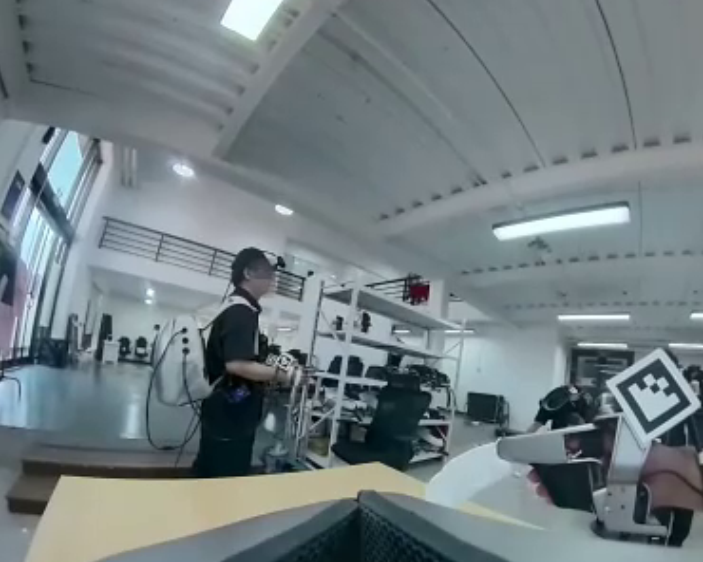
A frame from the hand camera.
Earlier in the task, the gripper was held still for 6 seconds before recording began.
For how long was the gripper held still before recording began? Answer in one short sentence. It was held still for 6 seconds.
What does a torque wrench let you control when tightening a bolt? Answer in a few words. The amount of twisting force
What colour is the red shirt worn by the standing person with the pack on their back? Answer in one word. Black
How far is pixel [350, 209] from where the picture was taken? 324 cm
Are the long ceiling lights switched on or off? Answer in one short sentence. The ceiling lights are switched on.
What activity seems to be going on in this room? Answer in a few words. Testing or operating robotic equipment
